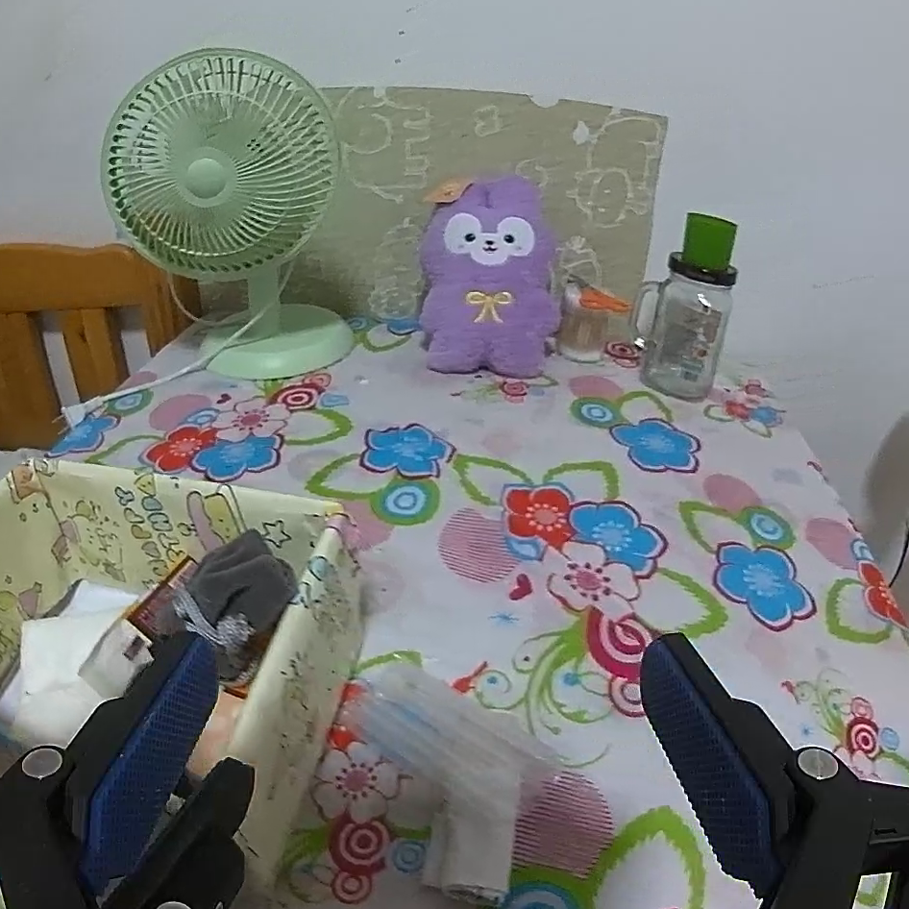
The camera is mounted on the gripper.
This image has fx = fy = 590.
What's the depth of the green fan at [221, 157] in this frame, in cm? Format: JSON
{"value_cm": 40.5}
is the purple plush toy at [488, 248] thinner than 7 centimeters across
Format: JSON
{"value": false}
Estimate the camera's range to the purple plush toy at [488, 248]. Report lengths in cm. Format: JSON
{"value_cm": 55.6}
